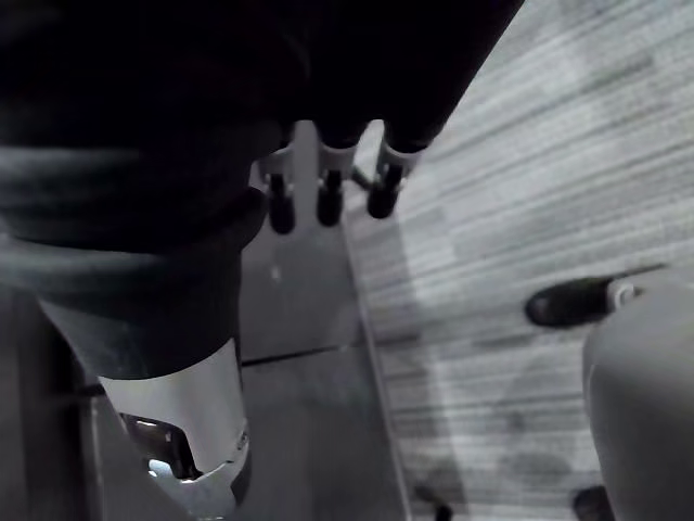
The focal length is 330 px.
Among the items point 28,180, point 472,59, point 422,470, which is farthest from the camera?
point 422,470

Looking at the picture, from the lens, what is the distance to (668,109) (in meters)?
0.458

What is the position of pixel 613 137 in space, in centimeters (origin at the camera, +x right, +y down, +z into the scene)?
(41.8, -20.1, 49.4)

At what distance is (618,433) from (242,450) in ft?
0.708

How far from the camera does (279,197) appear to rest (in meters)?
0.131

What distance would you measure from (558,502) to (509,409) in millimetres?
148

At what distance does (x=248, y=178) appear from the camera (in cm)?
6.7

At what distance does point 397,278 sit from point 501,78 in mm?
409

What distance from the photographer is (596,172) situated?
0.503m

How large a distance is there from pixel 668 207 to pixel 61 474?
696mm

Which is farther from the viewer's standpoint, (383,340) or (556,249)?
(383,340)

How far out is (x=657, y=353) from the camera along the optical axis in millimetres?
174

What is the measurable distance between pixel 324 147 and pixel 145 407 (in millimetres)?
93

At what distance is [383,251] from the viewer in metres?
0.702

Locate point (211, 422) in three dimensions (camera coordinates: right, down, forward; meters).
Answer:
(-0.031, 0.038, 0.080)

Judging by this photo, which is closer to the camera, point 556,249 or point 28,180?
point 28,180

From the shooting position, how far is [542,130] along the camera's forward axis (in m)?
0.548

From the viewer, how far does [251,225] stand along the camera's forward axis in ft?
0.241

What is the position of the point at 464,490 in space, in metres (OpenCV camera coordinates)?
(0.226, 0.395, 0.582)

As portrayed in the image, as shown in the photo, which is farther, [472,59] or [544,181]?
[544,181]

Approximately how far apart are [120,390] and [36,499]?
150 millimetres

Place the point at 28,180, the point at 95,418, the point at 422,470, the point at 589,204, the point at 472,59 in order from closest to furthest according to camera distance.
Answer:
the point at 28,180 < the point at 472,59 < the point at 95,418 < the point at 589,204 < the point at 422,470

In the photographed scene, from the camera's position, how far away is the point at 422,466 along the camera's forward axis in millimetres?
626
